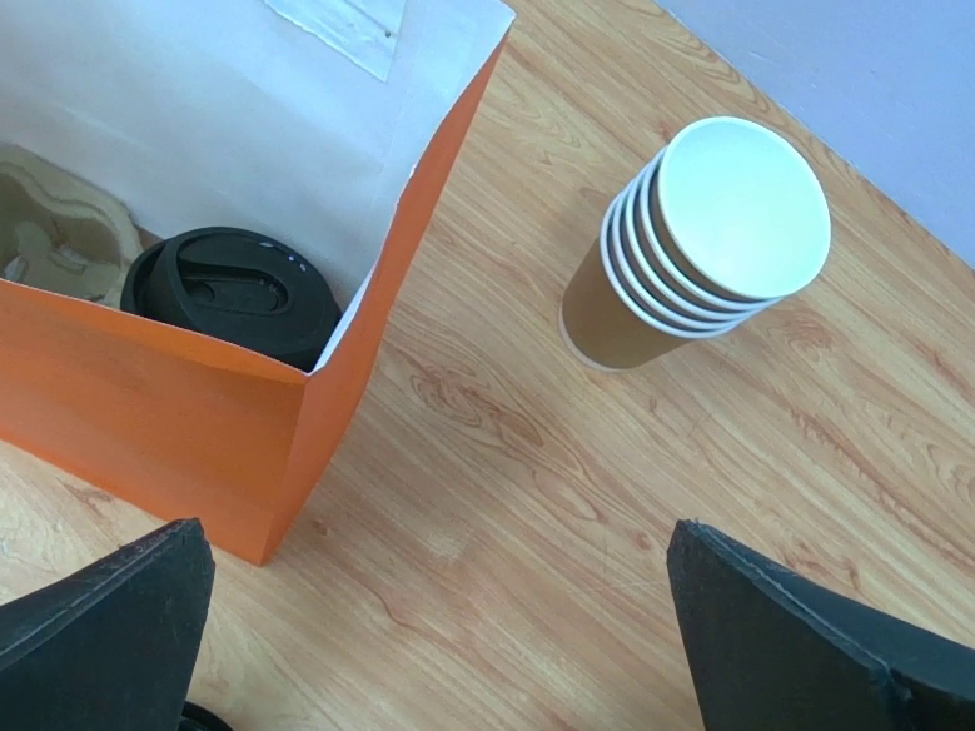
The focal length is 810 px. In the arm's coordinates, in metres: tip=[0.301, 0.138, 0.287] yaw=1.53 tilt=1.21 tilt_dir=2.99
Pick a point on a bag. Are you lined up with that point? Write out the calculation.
Bag: at (262, 120)
Going straight down, the gripper lands at: (295, 644)
Error right in the image ≈ -0.037 m
Error up in the image ≈ 0.165 m
Image right, in the arm's axes = (cos(yaw), sin(yaw)) = (cos(1.53), sin(1.53)) = (0.041, 0.999)
Image up, in the arm's axes = (-sin(yaw), cos(yaw)) = (-0.999, 0.041)
Move = error right × image right + error up × image up = -0.037 × (0.041, 0.999) + 0.165 × (-0.999, 0.041) = (-0.166, -0.030) m
Goal = tip + move = (0.301, 0.138) + (-0.166, -0.030) = (0.135, 0.108) m
Length of the move = √((-0.166)² + (-0.030)²) = 0.169 m
Lined up (within 0.02 m)? 0.169 ≥ 0.02, so no
